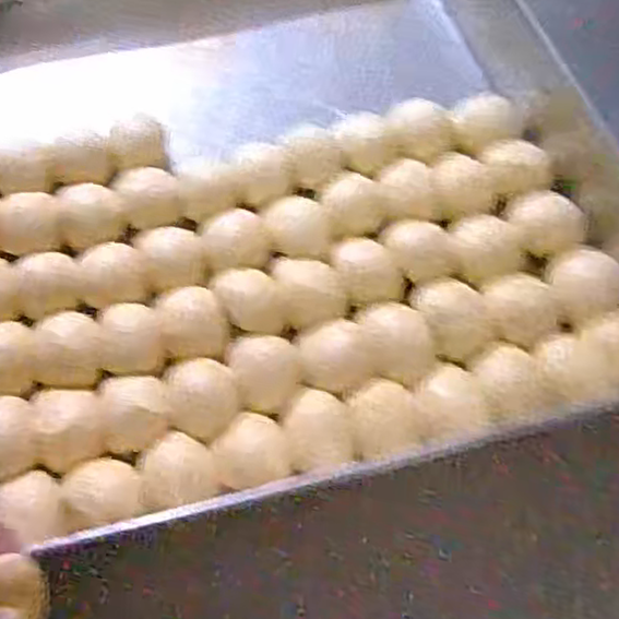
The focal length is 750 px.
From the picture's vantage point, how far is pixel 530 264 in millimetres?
496

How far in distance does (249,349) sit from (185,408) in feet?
0.164

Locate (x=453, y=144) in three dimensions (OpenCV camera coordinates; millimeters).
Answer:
(94, -112, 520)

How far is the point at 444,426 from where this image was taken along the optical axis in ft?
1.451

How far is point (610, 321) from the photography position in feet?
1.584

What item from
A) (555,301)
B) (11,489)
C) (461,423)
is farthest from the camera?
(555,301)

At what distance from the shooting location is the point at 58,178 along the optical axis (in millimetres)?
461

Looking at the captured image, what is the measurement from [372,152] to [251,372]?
17.3 cm

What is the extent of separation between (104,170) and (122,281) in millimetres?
80

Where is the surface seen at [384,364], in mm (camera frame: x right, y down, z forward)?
(40, 29, 452)

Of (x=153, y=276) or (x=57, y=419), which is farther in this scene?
(x=153, y=276)

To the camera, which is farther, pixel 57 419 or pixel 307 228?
pixel 307 228

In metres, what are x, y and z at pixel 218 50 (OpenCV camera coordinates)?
(-0.067, -0.198, 0.550)

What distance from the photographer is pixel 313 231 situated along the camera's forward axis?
0.477 metres

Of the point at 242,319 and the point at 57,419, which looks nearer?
the point at 57,419

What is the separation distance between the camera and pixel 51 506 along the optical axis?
0.388 metres

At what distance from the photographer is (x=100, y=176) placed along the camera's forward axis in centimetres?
47.4

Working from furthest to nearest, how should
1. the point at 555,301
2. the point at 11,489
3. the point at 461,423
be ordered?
the point at 555,301 → the point at 461,423 → the point at 11,489

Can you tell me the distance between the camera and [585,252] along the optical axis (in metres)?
0.500

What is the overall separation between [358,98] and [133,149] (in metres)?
0.180

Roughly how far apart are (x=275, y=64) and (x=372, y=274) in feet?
0.632

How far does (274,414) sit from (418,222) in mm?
155

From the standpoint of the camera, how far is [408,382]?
45.2 cm
